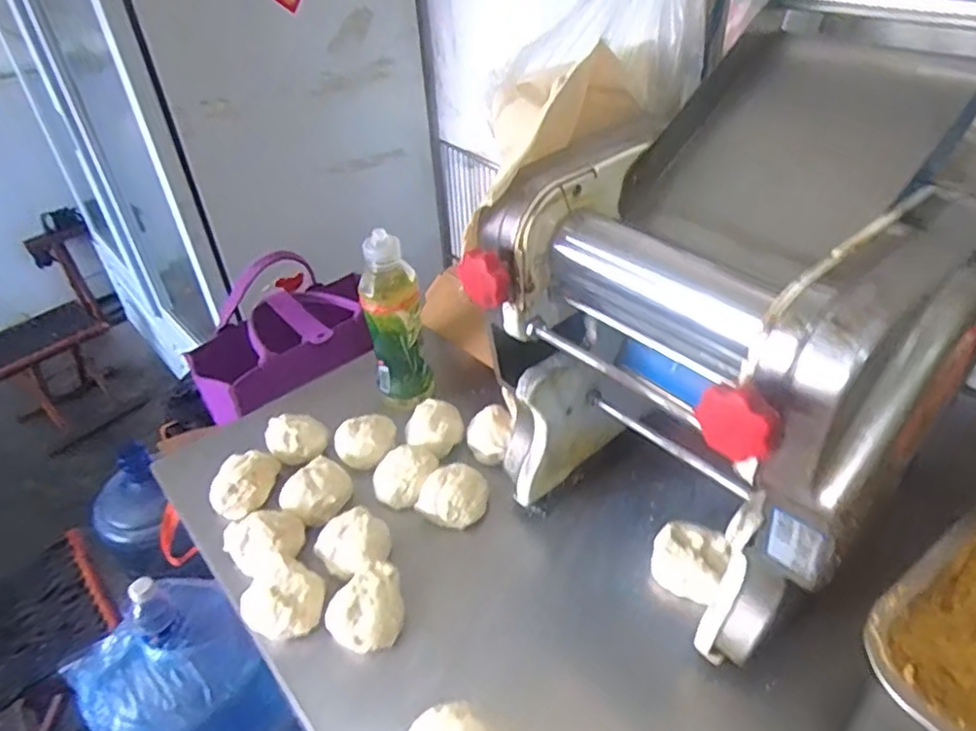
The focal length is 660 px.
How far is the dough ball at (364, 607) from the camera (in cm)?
60.4
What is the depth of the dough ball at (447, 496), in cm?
69.5
